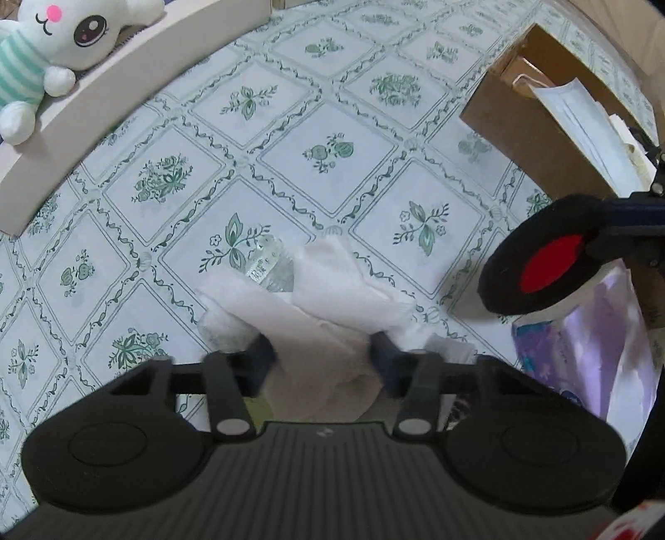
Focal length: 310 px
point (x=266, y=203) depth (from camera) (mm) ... 207
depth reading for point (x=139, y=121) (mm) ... 219
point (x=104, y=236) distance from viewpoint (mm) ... 191
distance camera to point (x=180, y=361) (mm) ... 175
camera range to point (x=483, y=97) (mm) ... 208
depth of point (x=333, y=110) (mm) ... 232
